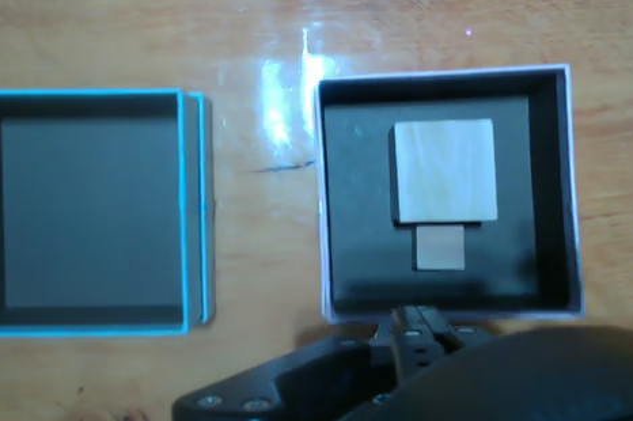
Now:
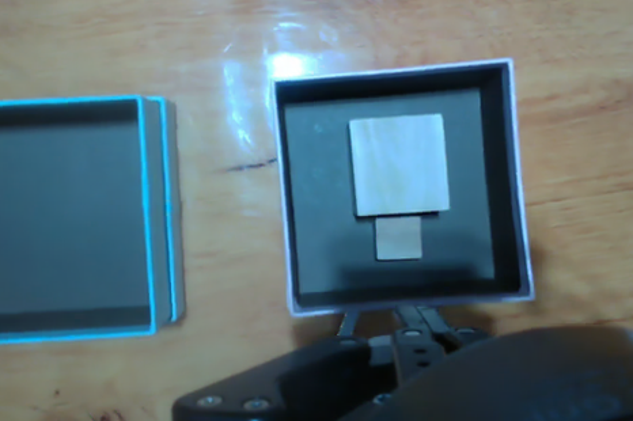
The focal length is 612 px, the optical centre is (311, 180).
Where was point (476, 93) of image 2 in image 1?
[524, 100]
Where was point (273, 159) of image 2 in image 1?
[311, 161]
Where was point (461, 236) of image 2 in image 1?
[502, 249]
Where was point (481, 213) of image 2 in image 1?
[525, 226]
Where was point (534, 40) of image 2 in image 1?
[586, 47]
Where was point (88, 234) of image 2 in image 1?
[119, 230]
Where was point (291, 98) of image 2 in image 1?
[332, 99]
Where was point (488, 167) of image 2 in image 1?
[534, 178]
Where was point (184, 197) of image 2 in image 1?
[217, 196]
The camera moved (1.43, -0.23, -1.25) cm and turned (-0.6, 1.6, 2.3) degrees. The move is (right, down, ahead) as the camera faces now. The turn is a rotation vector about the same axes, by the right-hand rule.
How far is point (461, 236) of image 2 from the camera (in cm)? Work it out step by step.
Same point in image 1: (502, 249)
Lens distortion: small
Corrected for the turn = (502, 249) rotated by (0.6, -1.6, -2.3) degrees = (486, 235)
Parallax in x = 486 - 461 = 25 px
Pixels from centre = 486 - 311 = 175 px
Depth = (focal length * move right - pixels from centre * move ahead) / parallax = (612 * 1.43 - 175 * (-1.25)) / 25 = (875.16 - (-218.75)) / 25 = 1093.91 / 25 = 43.8 cm
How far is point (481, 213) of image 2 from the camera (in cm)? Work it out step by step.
Same point in image 1: (525, 226)
Lens distortion: small
Corrected for the turn = (525, 226) rotated by (0.6, -1.6, -2.3) degrees = (507, 211)
Parallax in x = 507 - 481 = 26 px
Pixels from centre = 507 - 311 = 196 px
Depth = (focal length * move right - pixels from centre * move ahead) / parallax = (612 * 1.43 - 196 * (-1.25)) / 26 = (875.16 - (-245)) / 26 = 1120.16 / 26 = 43.1 cm
